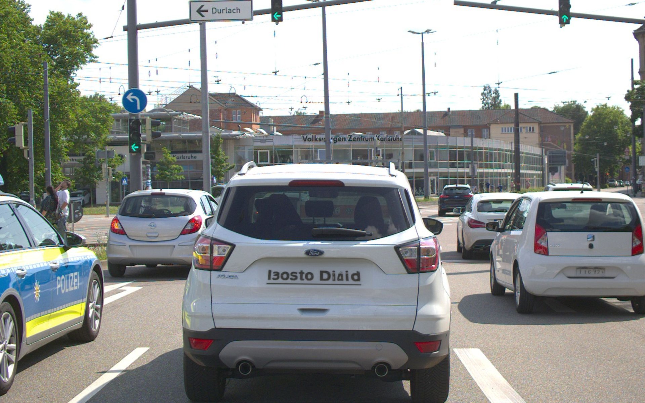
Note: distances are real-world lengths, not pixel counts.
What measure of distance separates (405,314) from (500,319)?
6.44 m

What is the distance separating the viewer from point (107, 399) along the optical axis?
26.7ft

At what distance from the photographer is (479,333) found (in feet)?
39.1

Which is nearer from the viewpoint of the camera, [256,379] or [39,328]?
[256,379]

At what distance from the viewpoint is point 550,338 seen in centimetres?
1166

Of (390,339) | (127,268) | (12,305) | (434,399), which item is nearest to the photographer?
(390,339)

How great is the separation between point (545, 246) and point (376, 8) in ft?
62.7

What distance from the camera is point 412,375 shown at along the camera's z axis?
7123mm

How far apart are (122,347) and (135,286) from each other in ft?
21.4

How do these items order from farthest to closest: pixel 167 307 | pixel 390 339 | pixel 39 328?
pixel 167 307 → pixel 39 328 → pixel 390 339

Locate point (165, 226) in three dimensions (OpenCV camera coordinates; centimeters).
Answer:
(-249, 47, 1853)

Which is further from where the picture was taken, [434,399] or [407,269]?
[434,399]

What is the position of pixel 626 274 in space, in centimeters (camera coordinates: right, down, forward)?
(348, 87, 1311)

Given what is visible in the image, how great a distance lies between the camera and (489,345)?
36.6 feet

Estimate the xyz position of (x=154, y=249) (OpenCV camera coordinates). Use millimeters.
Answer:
(-2651, 823, 18382)

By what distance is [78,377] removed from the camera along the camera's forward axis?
9169 millimetres

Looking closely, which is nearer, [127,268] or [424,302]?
[424,302]

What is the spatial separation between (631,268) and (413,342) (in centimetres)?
671

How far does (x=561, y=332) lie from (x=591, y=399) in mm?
3903

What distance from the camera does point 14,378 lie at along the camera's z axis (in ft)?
28.5

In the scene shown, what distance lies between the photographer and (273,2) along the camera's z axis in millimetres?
26907

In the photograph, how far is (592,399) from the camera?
8.36 meters

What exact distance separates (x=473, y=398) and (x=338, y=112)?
6790 centimetres
